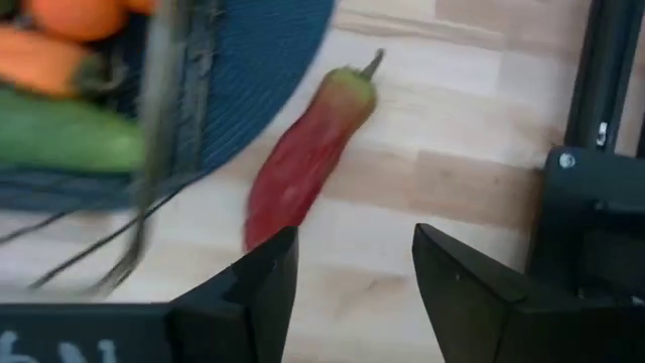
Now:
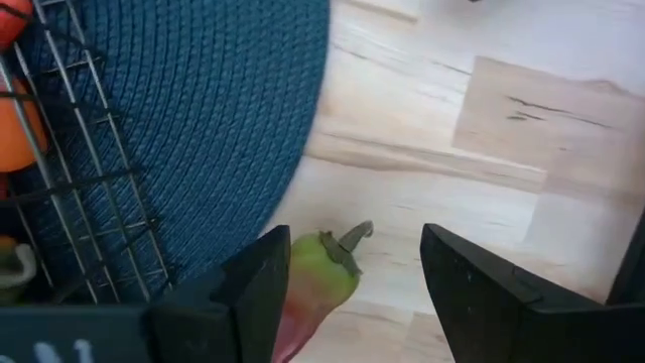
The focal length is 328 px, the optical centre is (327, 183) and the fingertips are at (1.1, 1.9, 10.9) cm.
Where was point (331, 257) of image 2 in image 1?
[354, 81]
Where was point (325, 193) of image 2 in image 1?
[345, 54]
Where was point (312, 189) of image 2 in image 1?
[334, 51]
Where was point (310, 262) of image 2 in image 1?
[342, 79]
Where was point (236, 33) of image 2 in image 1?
out of view
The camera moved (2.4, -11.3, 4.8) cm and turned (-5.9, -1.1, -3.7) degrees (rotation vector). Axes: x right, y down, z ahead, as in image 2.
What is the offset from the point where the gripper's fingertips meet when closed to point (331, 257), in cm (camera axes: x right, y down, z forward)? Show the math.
Same point in image 1: (354, 81)
Lens distortion: small
Without the rotation = (354, 81) rotated by (5.9, 1.1, 3.7) degrees = (369, 45)
Shift in y = 45 - 257 = -212 px
Pixels from centre = 45 - 183 = -138 px
Depth = (focal length * move down - pixels from centre * move ahead) / shift = (328 * (-11.3) - (-138) * 4.8) / (-212) = (-3706.4 - (-662.4)) / (-212) = -3044 / (-212) = 14.4 cm
Right of the camera = (x - centre x) * depth / focal length = (331 - 327) * 14.4 / 328 = 0.2 cm
Down from the camera = (y - centre y) * depth / focal length = (257 - 183) * 14.4 / 328 = 3.2 cm
From the fingertips = (right, down, depth) - fingertips = (0.2, 3.2, 14.4) - (1.1, 1.9, 10.9) = (-0.9, 1.3, 3.5) cm
Between the fingers? no
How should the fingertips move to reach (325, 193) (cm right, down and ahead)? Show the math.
Same point in image 1: (345, 54)
Lens distortion: small
Without the rotation = (345, 54) rotated by (5.9, 1.1, 3.7) degrees = (362, 15)
Shift in y = 15 - 193 = -178 px
Pixels from centre = 15 - 183 = -168 px
Depth = (focal length * move down - pixels from centre * move ahead) / shift = (328 * (-11.3) - (-168) * 4.8) / (-178) = (-3706.4 - (-806.4)) / (-178) = -2900 / (-178) = 16.3 cm
Right of the camera = (x - centre x) * depth / focal length = (325 - 327) * 16.3 / 328 = -0.1 cm
Down from the camera = (y - centre y) * depth / focal length = (193 - 183) * 16.3 / 328 = 0.5 cm
From the fingertips = (right, down, depth) - fingertips = (-0.1, 0.5, 16.3) - (1.1, 1.9, 10.9) = (-1.2, -1.4, 5.4) cm
Between the fingers? no
